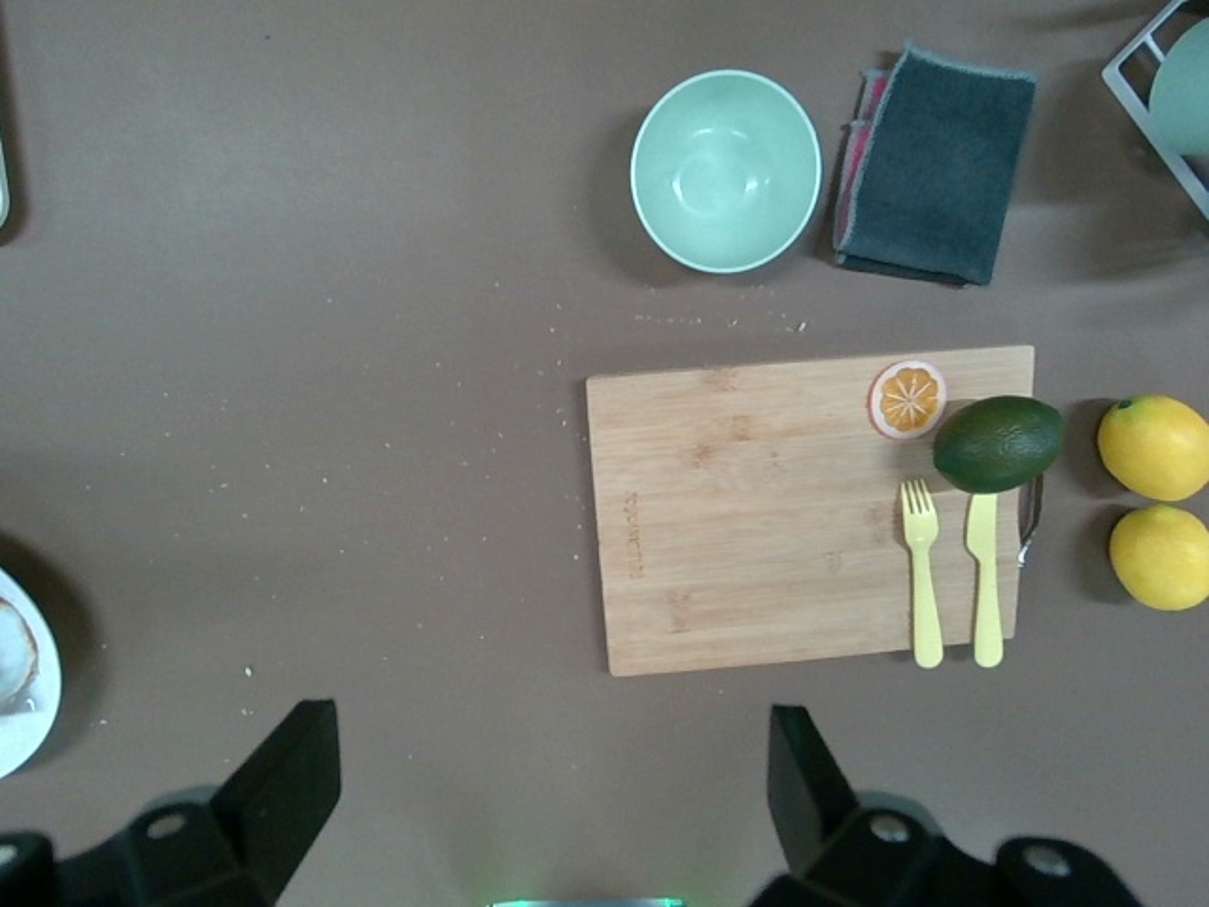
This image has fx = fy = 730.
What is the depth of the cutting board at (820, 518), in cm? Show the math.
Real size ≈ 23.6 cm
Edges: (808, 362), (831, 656)
Size in the image = sqrt((831 - 808)^2 + (656 - 362)^2) = 295 px
Distance from the camera = focal length * real size / size in the image = 730 * 23.6 / 295 = 58.4 cm
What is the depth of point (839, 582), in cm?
56.7
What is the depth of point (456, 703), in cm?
59.3
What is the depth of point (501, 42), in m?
0.478
